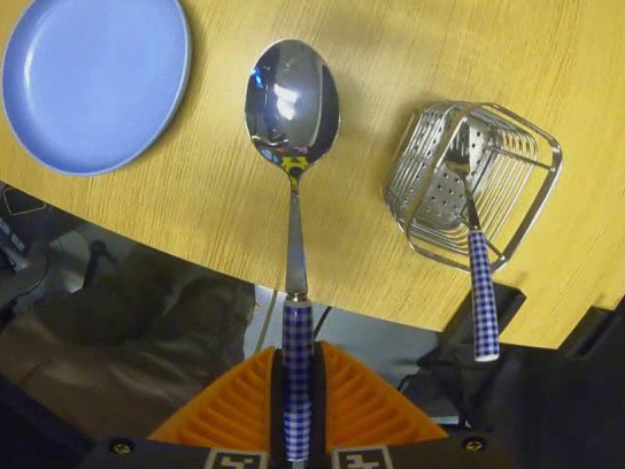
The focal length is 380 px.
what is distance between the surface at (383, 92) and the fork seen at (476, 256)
160 millimeters

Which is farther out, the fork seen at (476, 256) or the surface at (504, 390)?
the surface at (504, 390)

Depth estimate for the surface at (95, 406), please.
280 millimeters

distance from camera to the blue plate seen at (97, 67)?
259 millimeters

